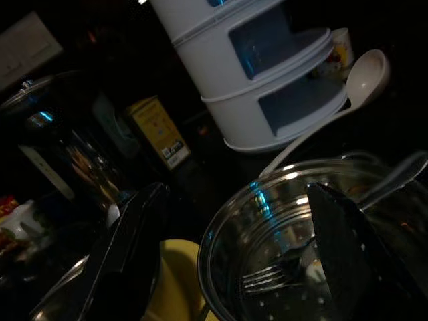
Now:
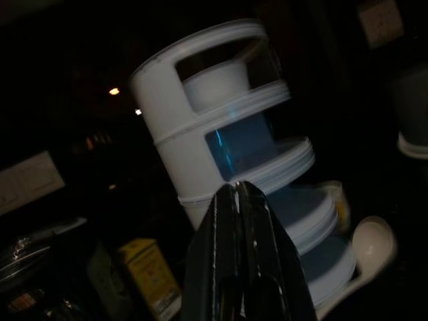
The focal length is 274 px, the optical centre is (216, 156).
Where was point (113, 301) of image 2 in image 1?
[121, 141]
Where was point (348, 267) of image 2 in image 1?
[340, 102]
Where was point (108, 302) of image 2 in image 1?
[117, 141]
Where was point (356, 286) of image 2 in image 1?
[343, 116]
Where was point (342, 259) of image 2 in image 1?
[335, 98]
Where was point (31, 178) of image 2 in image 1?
[28, 42]
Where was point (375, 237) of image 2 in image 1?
[369, 68]
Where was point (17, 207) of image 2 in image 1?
[23, 73]
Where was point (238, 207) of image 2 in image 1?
on the gripper
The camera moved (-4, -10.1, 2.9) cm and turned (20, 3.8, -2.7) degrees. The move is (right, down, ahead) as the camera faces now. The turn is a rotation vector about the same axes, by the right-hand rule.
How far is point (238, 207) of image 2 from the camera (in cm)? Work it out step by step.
Same point in image 1: it moves with the camera, so can't triangulate
Depth by eye ≈ 8.7 cm
